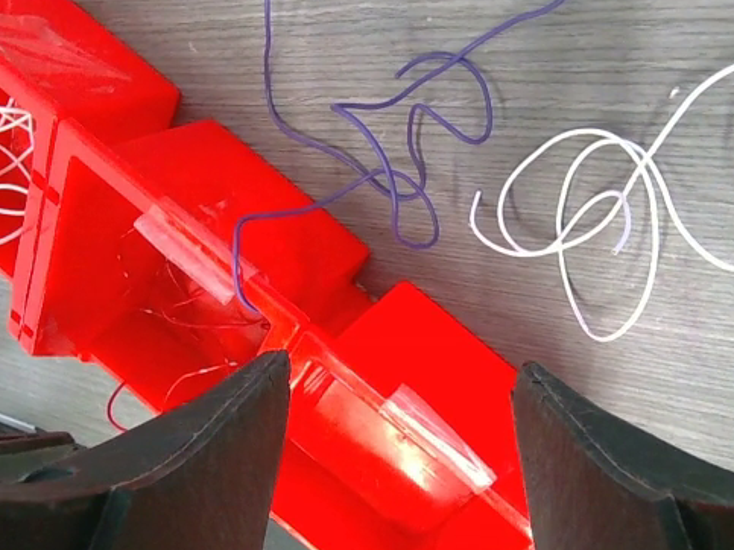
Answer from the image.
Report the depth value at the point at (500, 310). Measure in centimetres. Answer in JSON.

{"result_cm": 26.0}

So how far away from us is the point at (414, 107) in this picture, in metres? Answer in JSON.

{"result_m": 0.243}

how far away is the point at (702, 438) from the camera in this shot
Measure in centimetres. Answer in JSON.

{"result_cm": 23.7}

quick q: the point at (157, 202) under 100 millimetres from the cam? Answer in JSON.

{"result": false}

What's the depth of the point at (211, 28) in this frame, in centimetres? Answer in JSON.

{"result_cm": 27.6}

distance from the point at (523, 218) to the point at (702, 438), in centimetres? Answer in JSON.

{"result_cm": 12.0}

